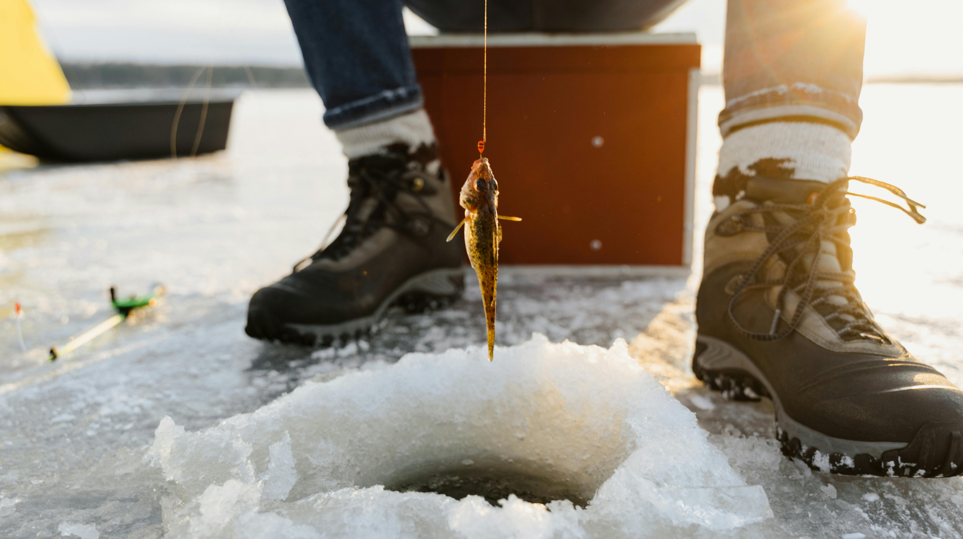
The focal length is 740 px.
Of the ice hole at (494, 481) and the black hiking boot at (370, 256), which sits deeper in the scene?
black hiking boot
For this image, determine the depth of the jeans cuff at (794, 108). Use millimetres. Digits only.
674
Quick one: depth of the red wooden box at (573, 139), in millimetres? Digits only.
1083
